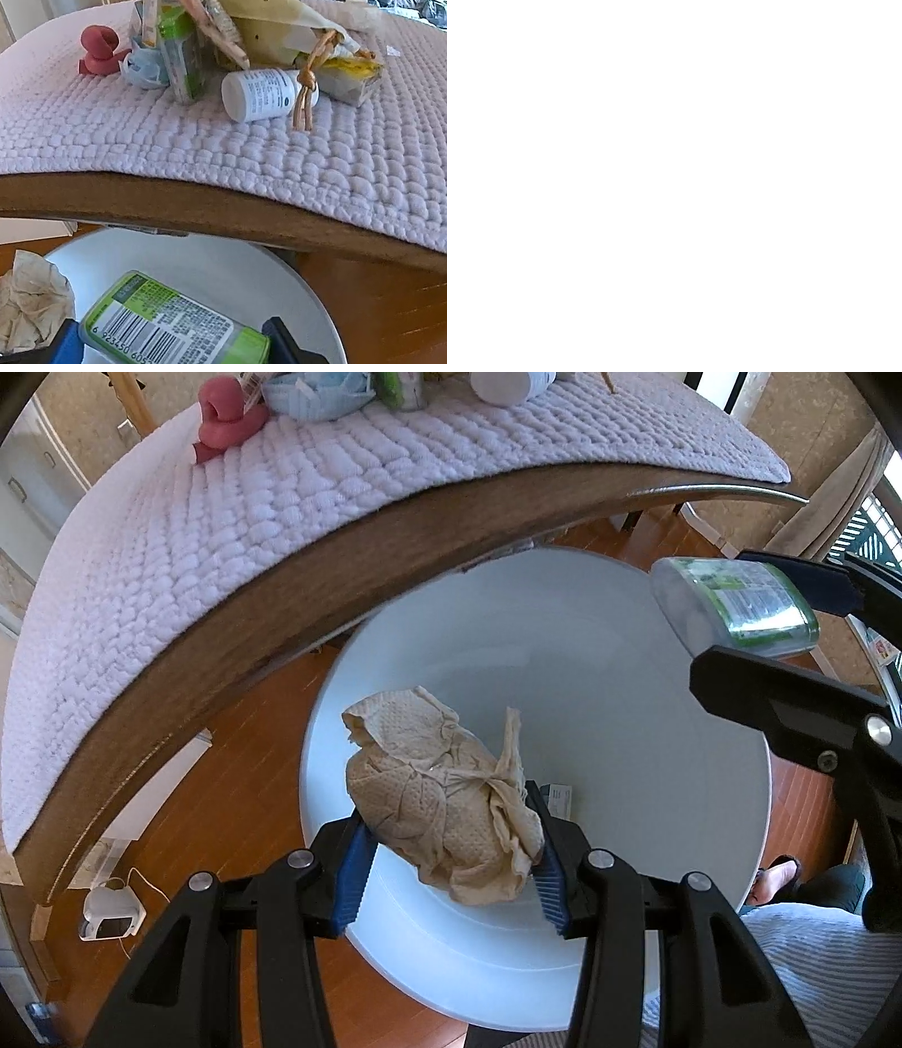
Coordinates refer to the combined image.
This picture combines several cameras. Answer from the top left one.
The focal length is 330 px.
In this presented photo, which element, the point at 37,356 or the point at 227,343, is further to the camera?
the point at 227,343

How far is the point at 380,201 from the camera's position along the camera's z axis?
162 millimetres

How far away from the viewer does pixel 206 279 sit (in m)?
0.237

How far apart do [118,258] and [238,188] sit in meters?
0.133

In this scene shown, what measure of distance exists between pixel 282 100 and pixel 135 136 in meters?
0.093

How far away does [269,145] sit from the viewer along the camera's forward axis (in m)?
0.192

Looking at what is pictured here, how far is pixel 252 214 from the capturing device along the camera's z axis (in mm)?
164

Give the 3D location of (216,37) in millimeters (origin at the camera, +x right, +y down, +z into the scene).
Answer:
(-1, -86, 181)

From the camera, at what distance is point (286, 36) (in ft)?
0.585

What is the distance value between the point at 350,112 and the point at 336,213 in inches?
3.57

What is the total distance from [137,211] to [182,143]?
0.050 meters

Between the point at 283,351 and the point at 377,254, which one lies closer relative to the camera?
the point at 283,351

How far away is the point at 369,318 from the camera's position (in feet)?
2.785

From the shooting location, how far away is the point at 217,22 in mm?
176

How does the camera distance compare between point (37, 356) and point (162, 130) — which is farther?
point (162, 130)

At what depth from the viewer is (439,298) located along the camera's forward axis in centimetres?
88.2

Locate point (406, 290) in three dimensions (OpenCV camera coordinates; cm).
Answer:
(60.3, 31.0, 90.8)
